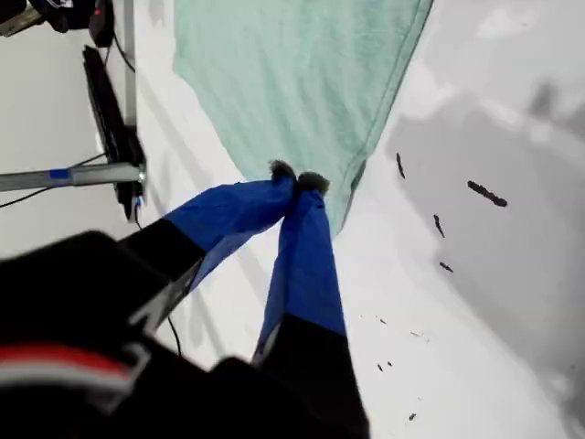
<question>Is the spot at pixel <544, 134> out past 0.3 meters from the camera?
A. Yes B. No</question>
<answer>B. No</answer>
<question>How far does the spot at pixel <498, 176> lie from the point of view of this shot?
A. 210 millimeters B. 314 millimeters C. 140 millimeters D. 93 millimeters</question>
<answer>C. 140 millimeters</answer>
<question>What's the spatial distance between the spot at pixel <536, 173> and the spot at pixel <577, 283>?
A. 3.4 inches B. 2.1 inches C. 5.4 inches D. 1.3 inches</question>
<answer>D. 1.3 inches</answer>
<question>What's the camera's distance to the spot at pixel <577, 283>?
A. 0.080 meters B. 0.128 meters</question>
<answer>B. 0.128 meters</answer>
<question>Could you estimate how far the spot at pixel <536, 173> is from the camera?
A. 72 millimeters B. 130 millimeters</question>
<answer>B. 130 millimeters</answer>
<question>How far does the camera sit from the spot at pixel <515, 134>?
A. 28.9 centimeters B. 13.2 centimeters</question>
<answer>B. 13.2 centimeters</answer>
